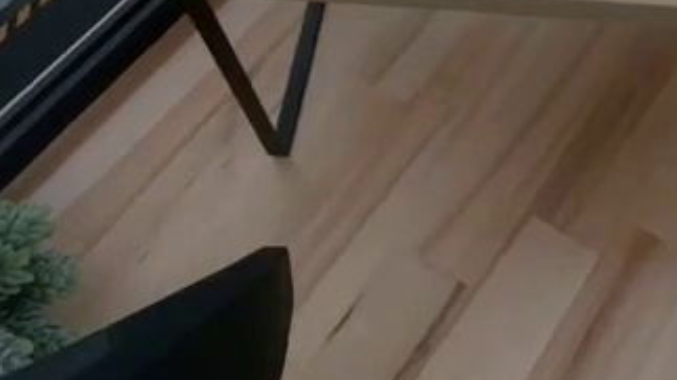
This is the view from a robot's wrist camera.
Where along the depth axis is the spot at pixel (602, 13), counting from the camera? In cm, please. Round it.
23 centimetres

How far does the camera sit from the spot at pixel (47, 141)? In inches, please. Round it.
17 inches

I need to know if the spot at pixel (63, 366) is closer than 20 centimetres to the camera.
Yes

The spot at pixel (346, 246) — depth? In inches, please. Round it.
14 inches

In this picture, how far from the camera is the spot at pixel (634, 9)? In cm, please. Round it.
23 centimetres

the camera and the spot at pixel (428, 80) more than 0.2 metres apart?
Yes

